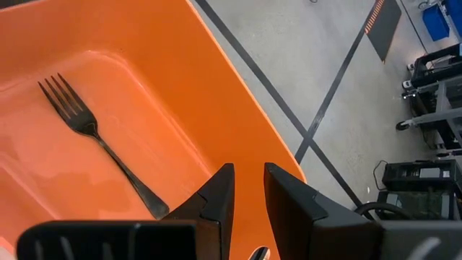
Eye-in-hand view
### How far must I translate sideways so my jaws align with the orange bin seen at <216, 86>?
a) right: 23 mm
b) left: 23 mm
b

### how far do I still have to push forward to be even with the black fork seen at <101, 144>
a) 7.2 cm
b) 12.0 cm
b

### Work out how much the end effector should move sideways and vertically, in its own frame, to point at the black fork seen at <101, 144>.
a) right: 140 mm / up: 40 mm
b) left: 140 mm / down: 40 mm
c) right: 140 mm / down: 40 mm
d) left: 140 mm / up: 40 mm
b

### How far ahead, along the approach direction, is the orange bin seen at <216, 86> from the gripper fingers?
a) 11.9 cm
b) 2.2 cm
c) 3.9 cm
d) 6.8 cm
a

